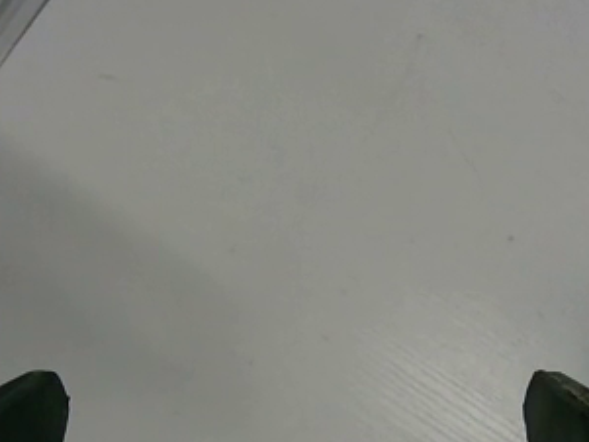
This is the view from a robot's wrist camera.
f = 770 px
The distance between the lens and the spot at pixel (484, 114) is 43.2 centimetres.
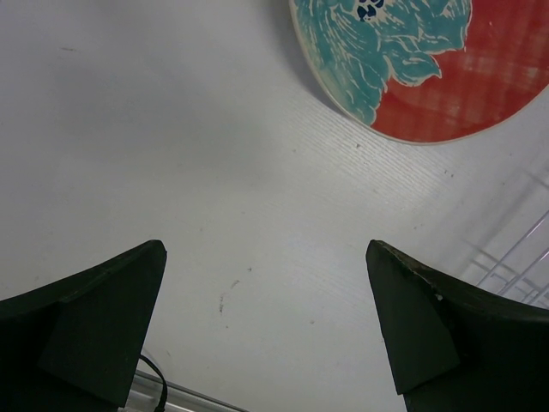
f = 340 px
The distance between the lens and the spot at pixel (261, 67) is 25.8 centimetres.
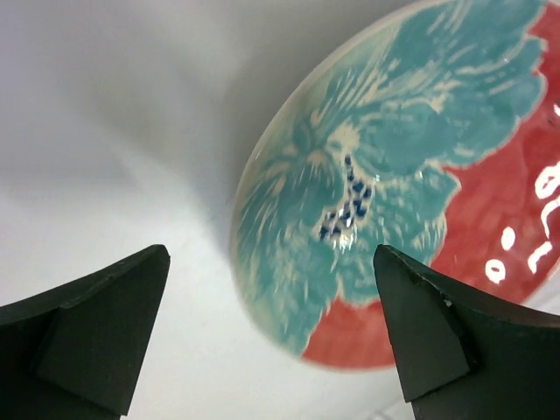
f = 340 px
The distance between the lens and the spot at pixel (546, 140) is 18.4 centimetres.
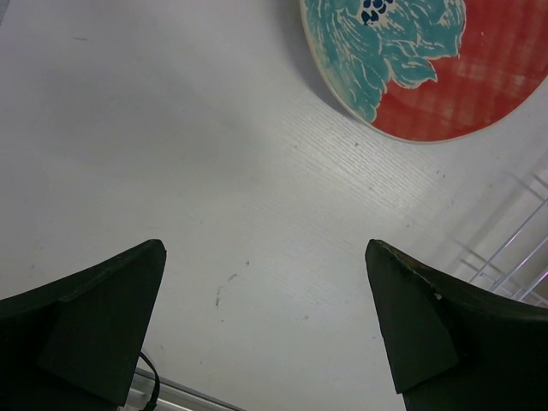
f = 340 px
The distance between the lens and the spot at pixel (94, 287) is 9.3 centimetres.
